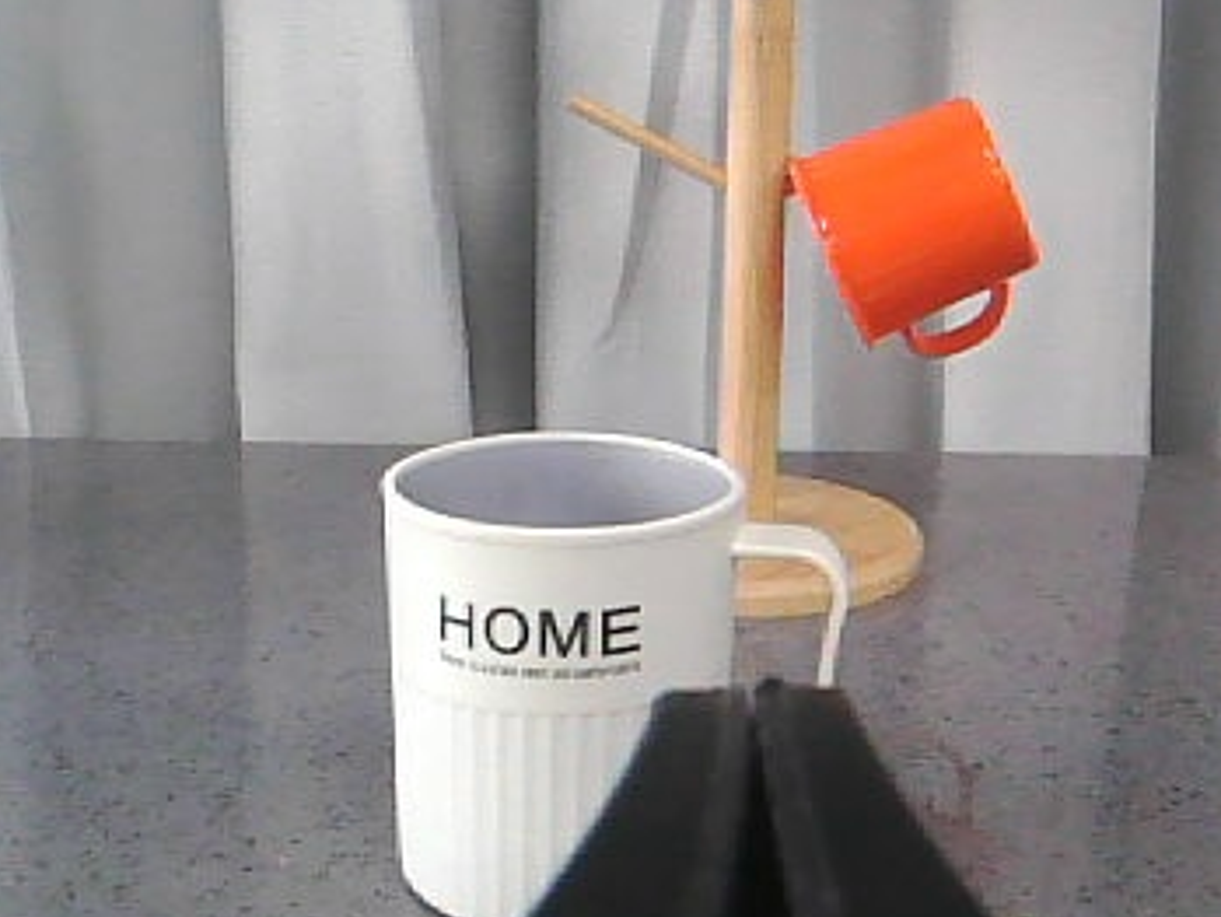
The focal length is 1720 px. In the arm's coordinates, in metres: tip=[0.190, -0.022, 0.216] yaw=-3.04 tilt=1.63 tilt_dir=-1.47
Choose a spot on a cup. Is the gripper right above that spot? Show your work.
Cup: pixel (565, 666)
Spot straight below the gripper: below the picture
Offset right in the picture ≈ -0.041 m
Offset up in the picture ≈ 0.229 m
Picture right, in the arm's axes = (cos(yaw), sin(yaw)) = (cos(-3.04), sin(-3.04)) = (-0.995, -0.101)
Picture up, in the arm's axes = (-sin(yaw), cos(yaw)) = (0.101, -0.995)
Move = offset right × picture right + offset up × picture up = -0.041 × (-0.995, -0.101) + 0.229 × (0.101, -0.995) = (0.064, -0.224) m
Goal = tip + move = (0.190, -0.022) + (0.064, -0.224) = (0.254, -0.246) m
Length of the move = √(0.064² + (-0.224)²) = 0.233 m
Lined up (within 0.02 m)? 0.233 ≥ 0.02, so no
